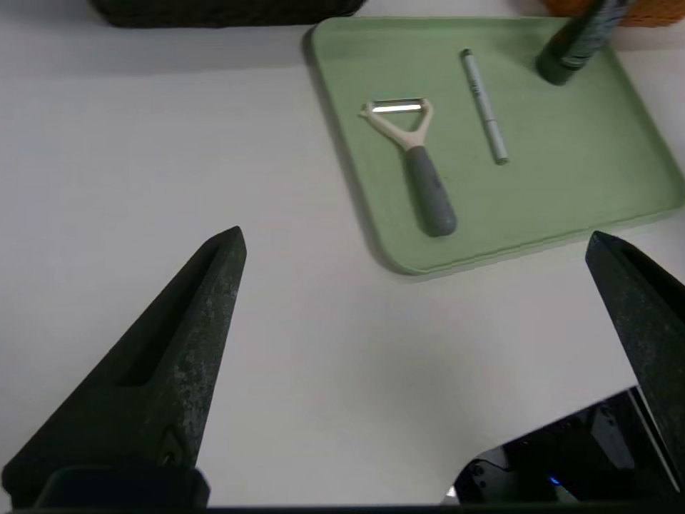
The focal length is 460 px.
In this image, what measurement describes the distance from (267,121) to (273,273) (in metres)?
0.137

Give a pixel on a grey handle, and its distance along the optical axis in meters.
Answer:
(415, 160), 0.399 meters

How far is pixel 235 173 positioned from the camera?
1.231 ft

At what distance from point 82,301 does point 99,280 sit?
0.056 ft

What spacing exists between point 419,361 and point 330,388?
0.072m

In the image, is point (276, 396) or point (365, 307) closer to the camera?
point (276, 396)

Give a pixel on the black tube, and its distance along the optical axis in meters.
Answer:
[579, 43], 0.450 meters

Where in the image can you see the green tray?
(569,179)

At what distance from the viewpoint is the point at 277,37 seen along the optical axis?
17.21 inches

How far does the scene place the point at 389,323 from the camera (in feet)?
1.171

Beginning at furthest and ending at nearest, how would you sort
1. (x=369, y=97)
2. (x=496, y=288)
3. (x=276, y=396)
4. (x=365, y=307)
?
(x=369, y=97) → (x=496, y=288) → (x=365, y=307) → (x=276, y=396)

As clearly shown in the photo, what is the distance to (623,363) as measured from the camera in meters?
0.389

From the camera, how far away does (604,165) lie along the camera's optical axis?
0.472m

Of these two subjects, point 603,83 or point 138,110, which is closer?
point 138,110

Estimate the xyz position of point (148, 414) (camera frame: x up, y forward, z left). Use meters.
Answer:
(-0.024, 0.072, 0.029)

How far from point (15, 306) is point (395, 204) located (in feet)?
0.913

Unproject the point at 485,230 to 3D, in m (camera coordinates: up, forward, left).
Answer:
(0.023, 0.406, -0.129)

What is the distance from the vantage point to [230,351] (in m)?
0.324

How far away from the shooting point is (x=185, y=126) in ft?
1.251

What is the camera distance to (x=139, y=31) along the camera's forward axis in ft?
1.329

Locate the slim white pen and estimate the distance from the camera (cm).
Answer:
[485,107], 45.6 cm
